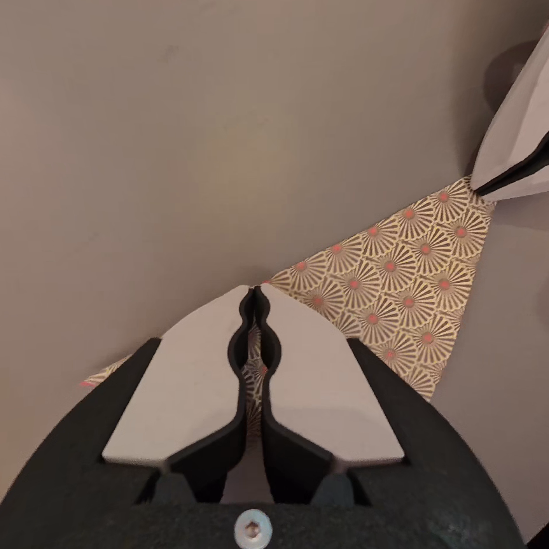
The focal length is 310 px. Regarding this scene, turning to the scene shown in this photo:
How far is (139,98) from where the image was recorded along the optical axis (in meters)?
0.156

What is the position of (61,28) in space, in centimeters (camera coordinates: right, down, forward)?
(-10.2, -11.5, 15.9)

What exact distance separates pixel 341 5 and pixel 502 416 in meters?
0.203

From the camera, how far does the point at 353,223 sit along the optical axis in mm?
152

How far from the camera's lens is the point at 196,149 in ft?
0.505

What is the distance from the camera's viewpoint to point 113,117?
15.5 cm

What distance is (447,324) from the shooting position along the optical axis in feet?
0.480

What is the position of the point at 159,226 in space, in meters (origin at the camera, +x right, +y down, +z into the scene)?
(-0.055, -0.021, 0.149)

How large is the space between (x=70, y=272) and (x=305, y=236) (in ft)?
0.367

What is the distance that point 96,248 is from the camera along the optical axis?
146 mm

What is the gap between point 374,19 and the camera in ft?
0.538

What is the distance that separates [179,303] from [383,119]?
12.7 cm

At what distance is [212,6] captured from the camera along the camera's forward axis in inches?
6.40

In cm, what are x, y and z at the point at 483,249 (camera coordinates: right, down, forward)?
(9.5, -1.0, 15.2)

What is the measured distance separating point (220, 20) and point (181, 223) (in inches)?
3.81

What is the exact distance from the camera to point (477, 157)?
146 millimetres

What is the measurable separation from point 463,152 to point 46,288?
0.204 m
